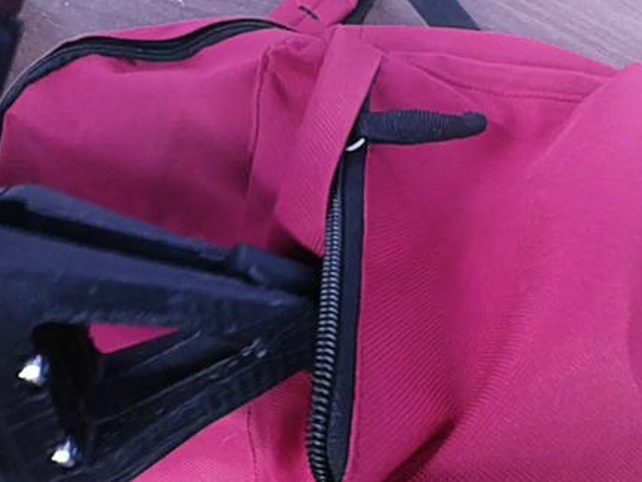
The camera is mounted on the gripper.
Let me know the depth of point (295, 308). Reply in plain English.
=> I'd say 4.4 inches.
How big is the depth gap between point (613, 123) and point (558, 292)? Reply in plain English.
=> 1.1 inches farther.
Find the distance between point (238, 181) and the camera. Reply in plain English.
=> It's 7.2 inches away.
